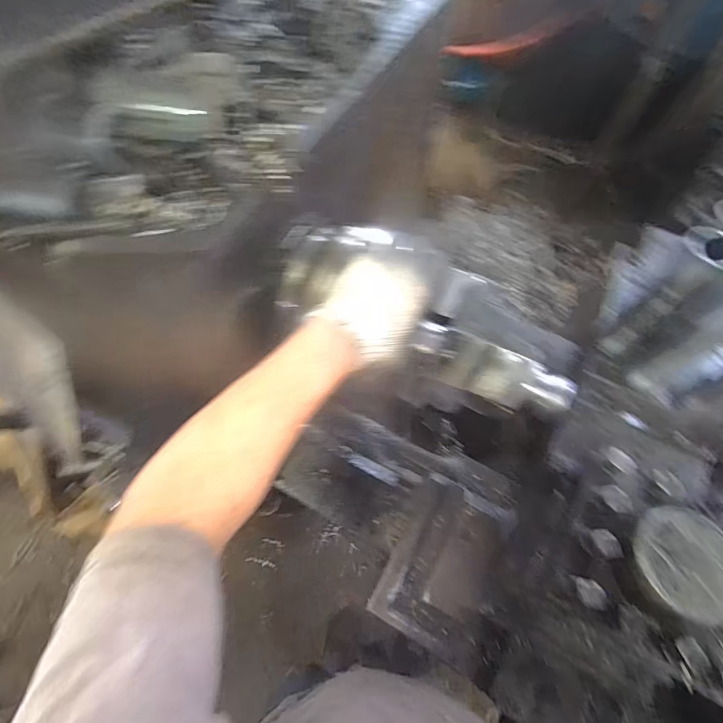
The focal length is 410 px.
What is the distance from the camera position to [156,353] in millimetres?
406

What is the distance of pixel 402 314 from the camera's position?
0.39m

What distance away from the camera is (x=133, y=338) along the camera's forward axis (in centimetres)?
40.1

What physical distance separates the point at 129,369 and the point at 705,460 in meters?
0.73

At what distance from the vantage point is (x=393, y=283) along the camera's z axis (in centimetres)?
38.4

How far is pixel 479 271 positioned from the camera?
1.21 m

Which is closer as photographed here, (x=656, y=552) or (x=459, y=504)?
(x=656, y=552)

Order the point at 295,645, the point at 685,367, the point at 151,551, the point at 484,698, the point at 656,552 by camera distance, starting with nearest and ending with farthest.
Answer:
the point at 151,551, the point at 656,552, the point at 484,698, the point at 685,367, the point at 295,645

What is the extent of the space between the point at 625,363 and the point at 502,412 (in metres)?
0.23

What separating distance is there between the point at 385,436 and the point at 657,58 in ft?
7.08

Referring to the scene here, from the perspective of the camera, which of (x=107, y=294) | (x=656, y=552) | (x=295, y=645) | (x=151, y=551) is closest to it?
(x=151, y=551)

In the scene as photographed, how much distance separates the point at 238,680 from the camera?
112.4 centimetres

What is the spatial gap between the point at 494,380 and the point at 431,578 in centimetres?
27.2

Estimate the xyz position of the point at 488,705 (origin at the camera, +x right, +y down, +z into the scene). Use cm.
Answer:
(14.4, 39.3, 45.4)

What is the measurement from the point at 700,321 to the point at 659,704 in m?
0.43

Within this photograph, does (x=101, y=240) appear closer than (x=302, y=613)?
Yes

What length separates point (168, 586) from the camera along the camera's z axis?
0.24 metres

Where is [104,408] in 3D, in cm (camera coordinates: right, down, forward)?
(-26.9, 5.0, 41.3)

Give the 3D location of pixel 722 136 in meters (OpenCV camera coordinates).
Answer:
(1.415, -0.879, 1.703)

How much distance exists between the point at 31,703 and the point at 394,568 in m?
0.41

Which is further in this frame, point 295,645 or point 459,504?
point 295,645

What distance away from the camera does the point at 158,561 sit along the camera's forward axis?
24.6 cm

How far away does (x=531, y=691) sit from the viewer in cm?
45.4
